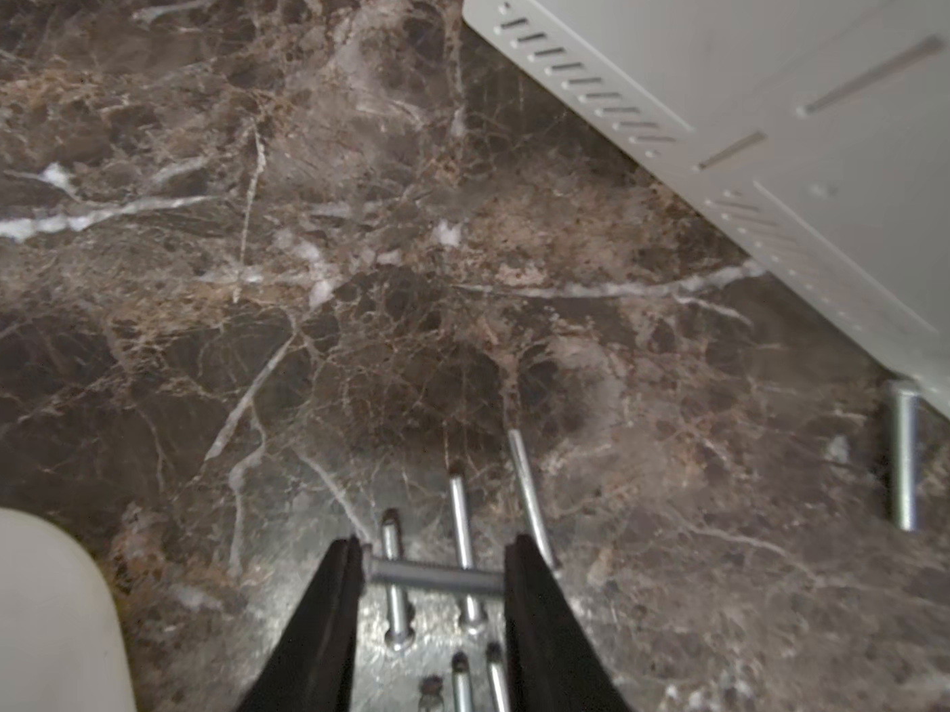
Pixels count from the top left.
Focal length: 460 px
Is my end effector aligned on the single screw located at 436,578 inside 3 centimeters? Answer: no
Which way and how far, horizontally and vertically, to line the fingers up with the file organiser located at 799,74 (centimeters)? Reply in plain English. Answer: To face the file organiser located at 799,74 head-on, the hand should translate 7.2 centimeters to the right and 8.6 centimeters up.
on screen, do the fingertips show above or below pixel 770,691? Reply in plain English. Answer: In the 2D image, the fingertips are above pixel 770,691.
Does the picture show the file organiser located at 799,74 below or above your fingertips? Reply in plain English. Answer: In the picture, the file organiser located at 799,74 is above the fingertips.
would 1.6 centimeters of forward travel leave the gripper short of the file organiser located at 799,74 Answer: yes
